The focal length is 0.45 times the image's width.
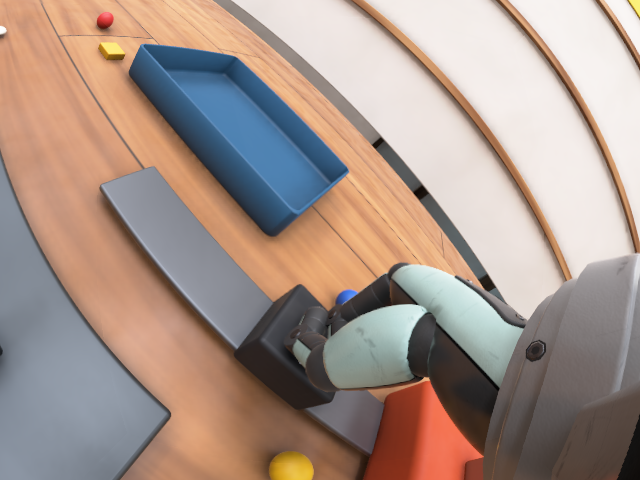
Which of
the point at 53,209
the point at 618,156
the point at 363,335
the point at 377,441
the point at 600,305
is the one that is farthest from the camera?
the point at 618,156

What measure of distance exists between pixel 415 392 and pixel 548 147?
32.75 inches

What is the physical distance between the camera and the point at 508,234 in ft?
2.496

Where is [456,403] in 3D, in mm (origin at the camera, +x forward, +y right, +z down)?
(51, 30, 36)

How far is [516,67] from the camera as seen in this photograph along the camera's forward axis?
1.823 feet

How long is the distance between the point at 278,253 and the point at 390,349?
152mm

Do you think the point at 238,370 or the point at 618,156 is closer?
the point at 238,370

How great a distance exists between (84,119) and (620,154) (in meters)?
1.179

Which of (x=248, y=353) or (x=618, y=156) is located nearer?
(x=248, y=353)

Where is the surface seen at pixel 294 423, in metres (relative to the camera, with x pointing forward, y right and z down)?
(0.139, -0.014, 0.104)

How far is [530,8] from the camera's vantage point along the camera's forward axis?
1.483 feet

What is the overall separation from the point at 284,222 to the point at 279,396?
118mm

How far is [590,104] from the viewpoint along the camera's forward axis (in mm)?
497

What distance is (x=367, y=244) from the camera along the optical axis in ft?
1.083

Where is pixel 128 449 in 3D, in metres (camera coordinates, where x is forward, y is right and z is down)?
(0.069, -0.071, 0.078)

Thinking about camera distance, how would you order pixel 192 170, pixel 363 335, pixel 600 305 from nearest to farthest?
pixel 600 305 → pixel 363 335 → pixel 192 170

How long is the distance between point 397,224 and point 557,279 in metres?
0.776

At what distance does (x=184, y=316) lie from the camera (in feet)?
0.439

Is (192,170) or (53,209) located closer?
(53,209)

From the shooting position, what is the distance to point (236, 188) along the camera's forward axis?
0.670ft

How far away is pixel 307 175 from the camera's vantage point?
0.317 meters

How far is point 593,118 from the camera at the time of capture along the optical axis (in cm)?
49.7

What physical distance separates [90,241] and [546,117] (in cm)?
96.0
